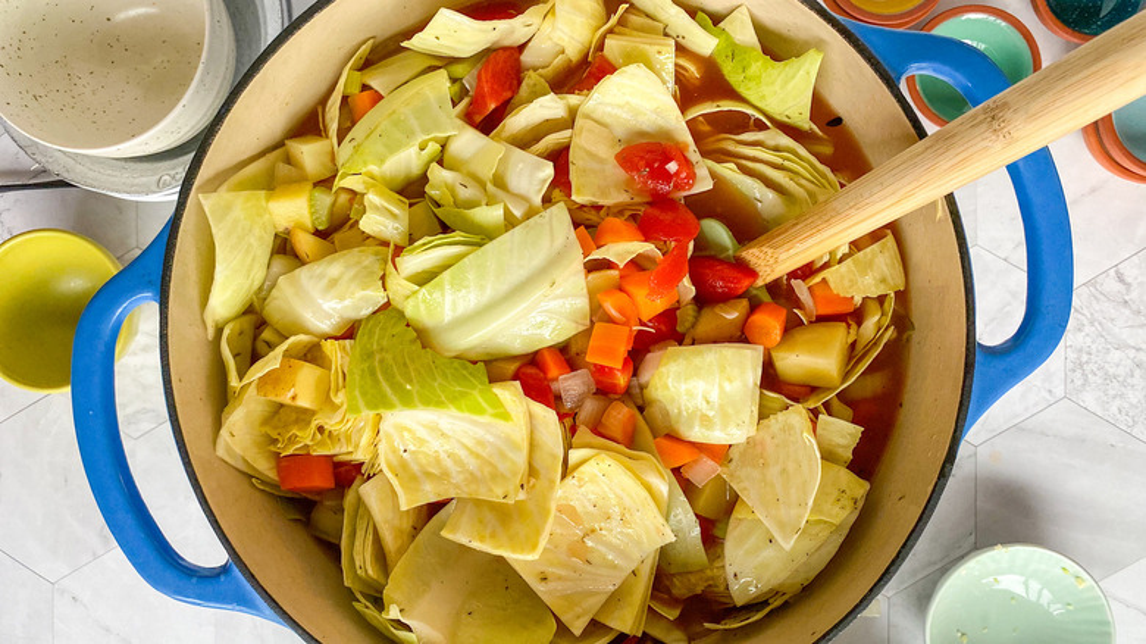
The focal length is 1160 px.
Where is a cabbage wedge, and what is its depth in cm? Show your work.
Location: (507, 294)
Edges: (420, 337), (581, 258)
Size in pixels = √((581 - 420)² + (337 - 258)²) = 179 px
Actual size ≈ 6.2 cm
Distance = focal length · actual size / size in pixels = 1160 · 6.2 / 179 = 40.2 cm
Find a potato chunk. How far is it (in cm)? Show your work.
Location: (813, 355)
Edges: (775, 366), (847, 343)
Size in pixels = √((847 - 775)² + (366 - 343)²) = 76 px
Actual size ≈ 2.8 cm
Distance = focal length · actual size / size in pixels = 1160 · 2.8 / 76 = 42.7 cm
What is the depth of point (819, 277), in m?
0.428
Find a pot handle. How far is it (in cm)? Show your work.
Location: (1032, 210)
Edges: (943, 37), (1046, 358)
Size in pixels = √((1046 - 943)² + (358 - 37)²) = 337 px
Actual size ≈ 12.0 cm
Distance = focal length · actual size / size in pixels = 1160 · 12.0 / 337 = 41.3 cm
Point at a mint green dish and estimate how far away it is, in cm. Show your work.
Location: (986, 43)
Edges: (924, 102), (1014, 27)
Size in pixels = √((1014 - 924)² + (102 - 27)²) = 117 px
Actual size ≈ 5.3 cm
Distance = focal length · actual size / size in pixels = 1160 · 5.3 / 117 = 52.5 cm
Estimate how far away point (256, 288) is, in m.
0.427
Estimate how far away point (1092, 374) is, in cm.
53.0
